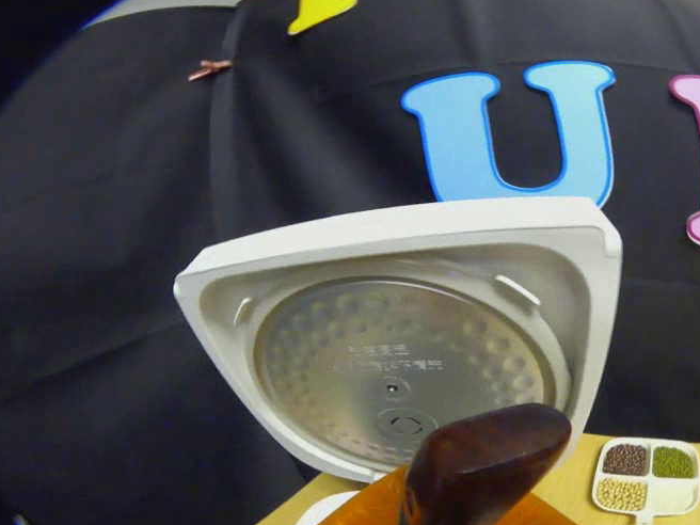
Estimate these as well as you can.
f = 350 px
Query: Depth of the spot at x=588, y=146 from the viewer? Answer in cm.
Result: 36 cm.
Query: Is the spot at x=290, y=245 nearer the camera than the spot at x=587, y=457, or is it the reverse?
Result: The spot at x=290, y=245.
Query: the depth at the spot at x=305, y=384? Answer in cm.
Result: 21 cm.
Query: Give me the range from the camera to the lid @ x=395, y=348. Answer in cm.
Result: 17 cm.
Query: Quick one: depth of the spot at x=582, y=258? Answer in cm.
Result: 11 cm.
